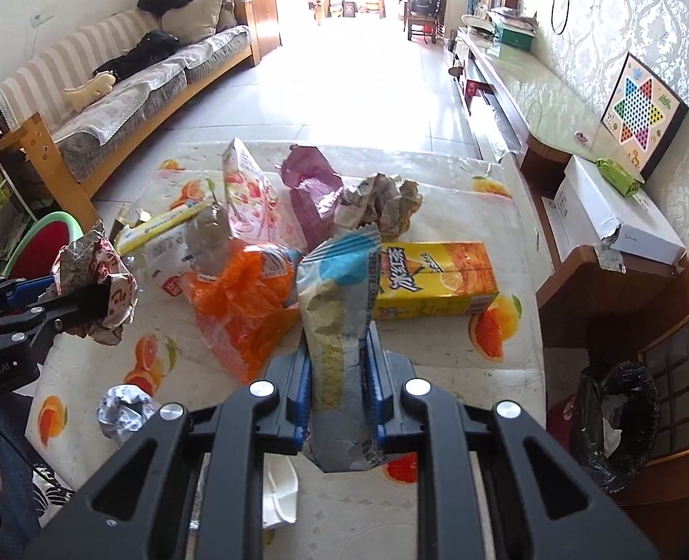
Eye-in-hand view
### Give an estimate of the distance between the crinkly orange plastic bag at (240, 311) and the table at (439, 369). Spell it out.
Sixteen centimetres

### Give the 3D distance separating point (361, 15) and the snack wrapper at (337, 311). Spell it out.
Five hundred nine centimetres

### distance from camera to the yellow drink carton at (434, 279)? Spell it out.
Twenty-three centimetres

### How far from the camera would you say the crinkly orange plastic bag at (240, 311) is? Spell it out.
Twenty-two centimetres

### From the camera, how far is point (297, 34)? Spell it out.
Two hundred forty-four centimetres

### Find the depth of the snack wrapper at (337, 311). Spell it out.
Ten centimetres

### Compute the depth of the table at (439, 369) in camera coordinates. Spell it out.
Twenty-three centimetres

